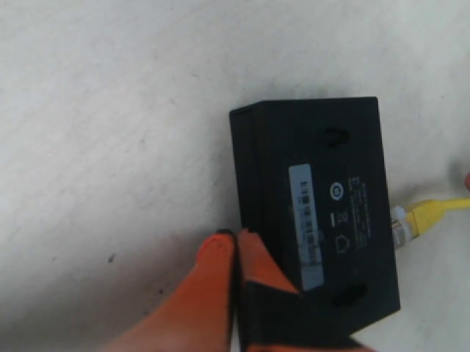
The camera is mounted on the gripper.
(1) What lateral correction lines the TCP up with the black network box near (316, 212)?
Solution: Right by 2.6 cm.
(2) How far is the black network box near (316, 212) in front of your fingers, counting only the gripper's forward direction?
Solution: Around 0.6 cm.
(3) Looking at this wrist-camera photo, should the end effector go up or down to be pointed right at the black network box near (316, 212)?
Solution: Up.
